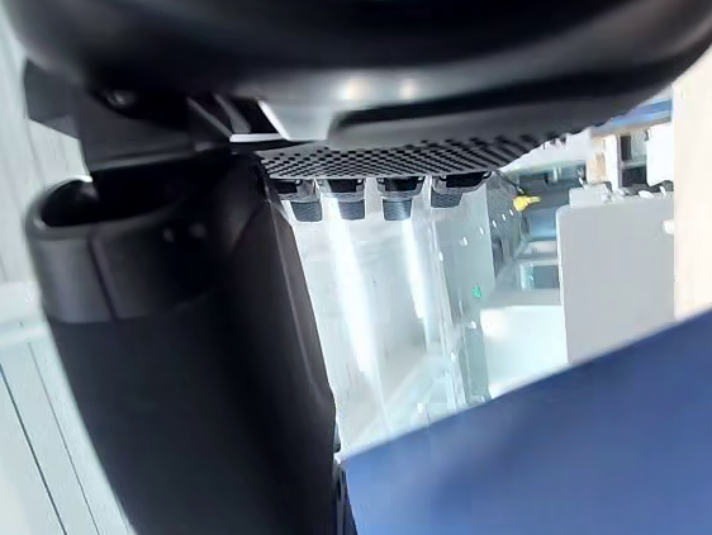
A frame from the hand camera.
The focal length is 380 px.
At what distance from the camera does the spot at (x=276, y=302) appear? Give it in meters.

0.063 meters

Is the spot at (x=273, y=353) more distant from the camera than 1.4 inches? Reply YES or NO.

YES

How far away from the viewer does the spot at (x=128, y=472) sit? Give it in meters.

0.058 meters

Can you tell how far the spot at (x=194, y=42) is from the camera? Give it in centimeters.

4.6 centimeters

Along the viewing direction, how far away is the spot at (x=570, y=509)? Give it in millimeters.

141 millimeters

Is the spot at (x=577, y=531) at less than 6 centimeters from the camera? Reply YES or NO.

NO

